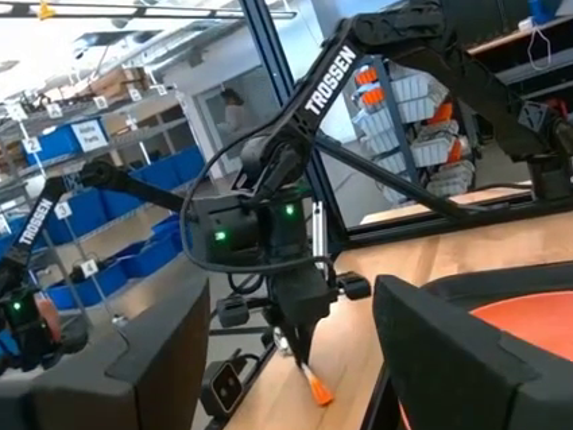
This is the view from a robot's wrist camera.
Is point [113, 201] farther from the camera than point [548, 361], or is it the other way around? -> point [113, 201]
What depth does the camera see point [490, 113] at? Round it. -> 62 cm
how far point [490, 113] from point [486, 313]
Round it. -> 31 cm
